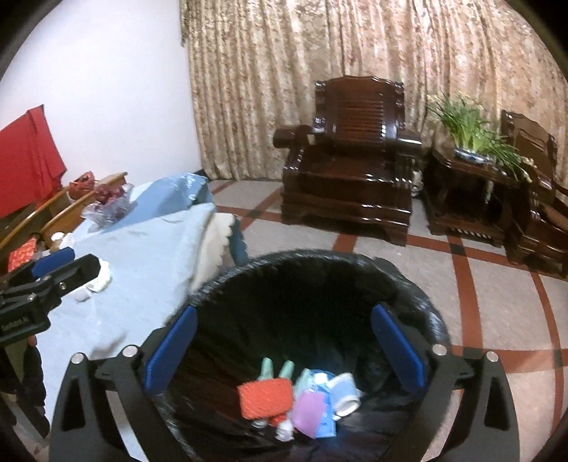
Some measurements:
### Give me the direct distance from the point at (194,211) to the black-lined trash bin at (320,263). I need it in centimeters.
34.2

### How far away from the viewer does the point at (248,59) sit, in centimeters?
158.4

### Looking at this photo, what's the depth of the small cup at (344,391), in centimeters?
31.3

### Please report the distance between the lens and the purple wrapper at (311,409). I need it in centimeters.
29.2

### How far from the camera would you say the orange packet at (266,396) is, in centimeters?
30.5

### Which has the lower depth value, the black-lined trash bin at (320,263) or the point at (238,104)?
black-lined trash bin at (320,263)

